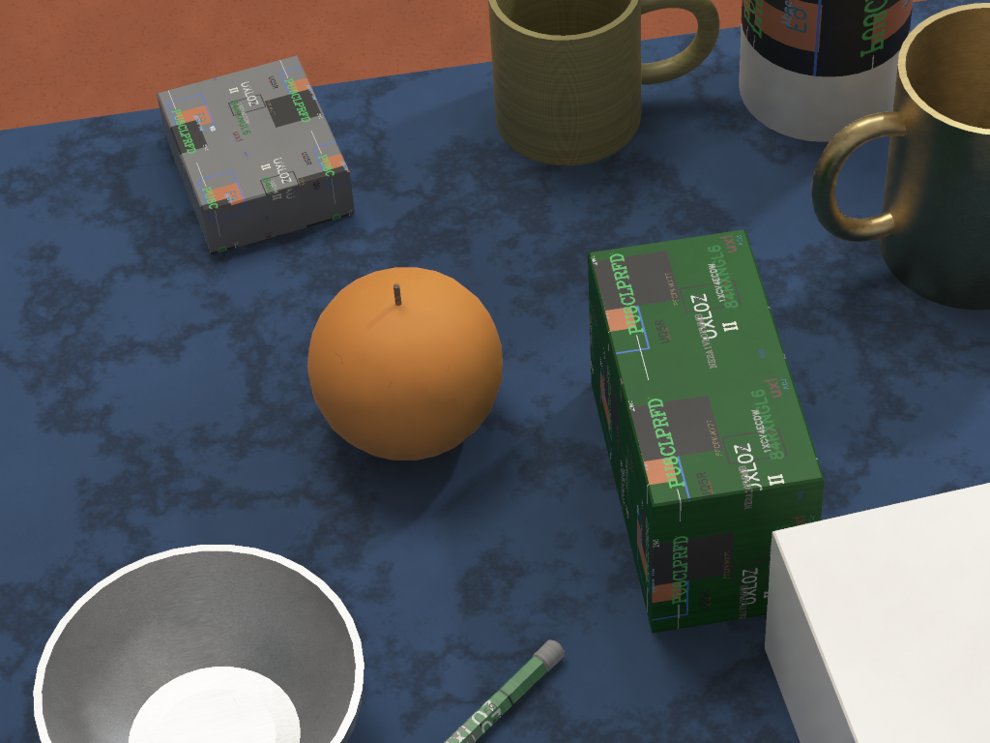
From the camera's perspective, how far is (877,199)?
108.7cm

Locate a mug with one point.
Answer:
(580, 74)

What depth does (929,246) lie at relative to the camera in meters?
1.023

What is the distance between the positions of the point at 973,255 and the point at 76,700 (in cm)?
40.8

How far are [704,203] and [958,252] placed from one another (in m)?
0.126

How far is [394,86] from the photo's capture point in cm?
114.9

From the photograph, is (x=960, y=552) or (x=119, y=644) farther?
(x=119, y=644)

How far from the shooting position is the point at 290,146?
1.086 m

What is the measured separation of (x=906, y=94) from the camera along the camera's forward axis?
3.226 ft

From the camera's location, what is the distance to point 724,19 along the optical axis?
2.201 meters

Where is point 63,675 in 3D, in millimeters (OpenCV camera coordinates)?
(-160, 112, 902)

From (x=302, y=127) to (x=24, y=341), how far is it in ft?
0.513

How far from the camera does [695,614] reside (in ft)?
3.072

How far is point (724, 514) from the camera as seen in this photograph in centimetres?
89.0

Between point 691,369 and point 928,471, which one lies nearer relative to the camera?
point 691,369

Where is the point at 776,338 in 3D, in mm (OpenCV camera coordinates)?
(107, -13, 928)

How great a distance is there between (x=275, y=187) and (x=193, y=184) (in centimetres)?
3.6

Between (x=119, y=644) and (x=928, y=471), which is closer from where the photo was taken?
(x=119, y=644)
